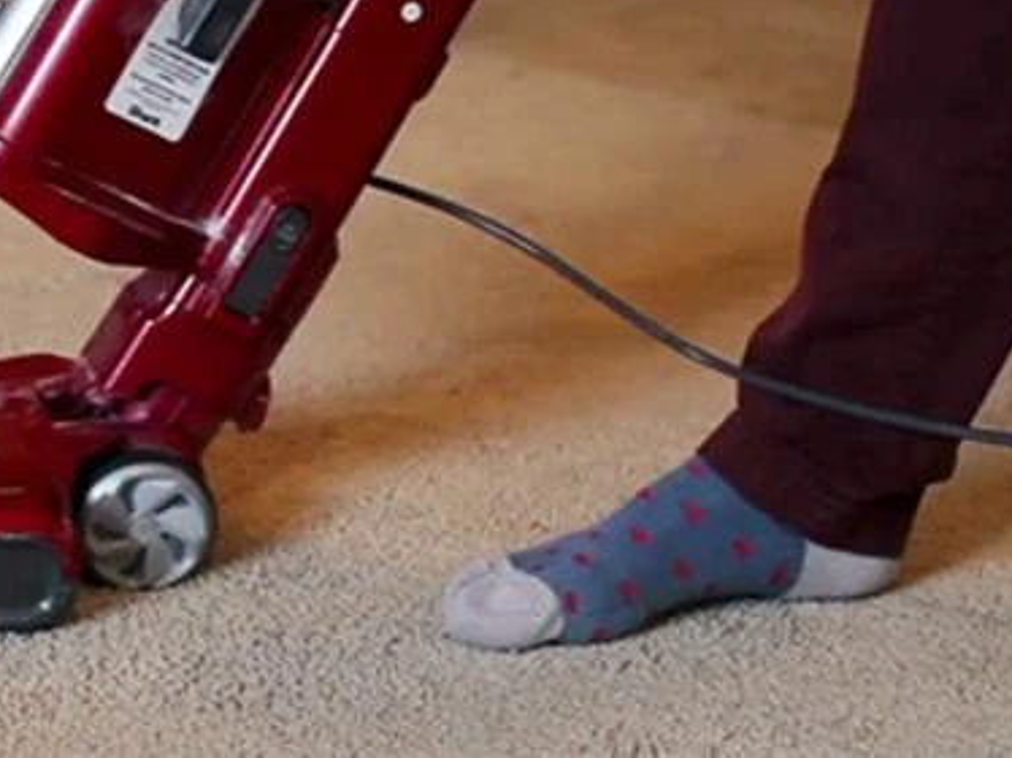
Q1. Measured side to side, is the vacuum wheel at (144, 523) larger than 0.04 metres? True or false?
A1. True.

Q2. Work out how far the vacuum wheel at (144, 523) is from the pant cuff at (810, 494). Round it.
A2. Around 0.4 metres.

